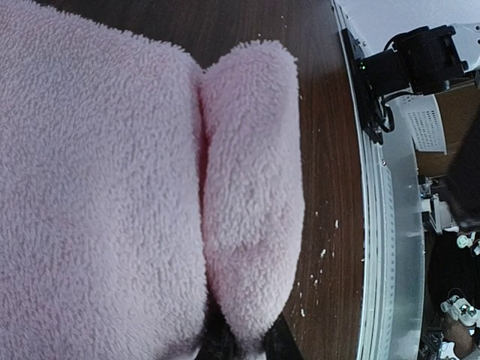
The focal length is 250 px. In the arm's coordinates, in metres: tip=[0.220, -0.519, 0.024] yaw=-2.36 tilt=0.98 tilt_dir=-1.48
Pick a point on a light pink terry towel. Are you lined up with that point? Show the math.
Light pink terry towel: at (253, 206)
Where the gripper would land if it went straight down: (249, 318)
Offset right in the image ≈ -0.018 m
Offset up in the image ≈ 0.042 m
Image right, in the arm's axes = (cos(yaw), sin(yaw)) = (cos(-2.36), sin(-2.36)) = (-0.710, -0.704)
Image up, in the arm's axes = (-sin(yaw), cos(yaw)) = (0.704, -0.710)
Move = offset right * image right + offset up * image up = -0.018 * (-0.710, -0.704) + 0.042 * (0.704, -0.710) = (0.042, -0.017) m
Goal = tip + move = (0.220, -0.519) + (0.042, -0.017) = (0.262, -0.536) m
Distance to move = sqrt(0.042^2 + (-0.017)^2) = 0.045 m
Lined up (within 0.02 m)? 0.045 >= 0.02, so no
